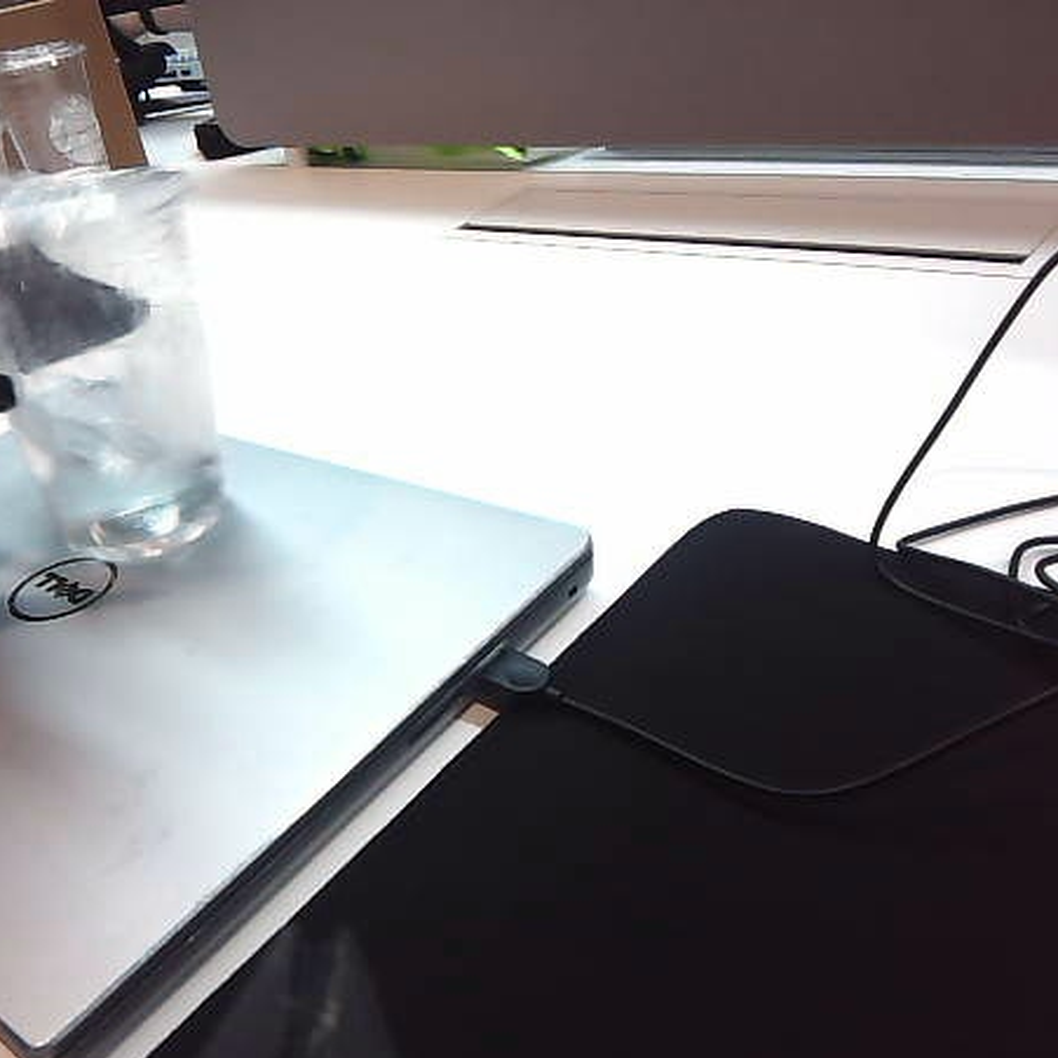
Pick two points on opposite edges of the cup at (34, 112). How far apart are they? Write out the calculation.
Real span ≈ 7.6 cm
Opposite edges: (3, 119), (90, 101)
Apparent span = sqrt((90 - 3)^2 + (119 - 101)^2) = 89 px
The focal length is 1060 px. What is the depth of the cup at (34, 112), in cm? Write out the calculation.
Depth = focal length * real span / apparent span = 1060 * 7.6 / 89 = 90.5 cm
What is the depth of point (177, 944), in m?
0.25
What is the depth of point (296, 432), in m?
0.52
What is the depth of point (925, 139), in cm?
66.0
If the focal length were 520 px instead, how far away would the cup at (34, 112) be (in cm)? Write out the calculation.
Depth = focal length * real span / apparent span = 520 * 7.6 / 89 = 44.4 cm
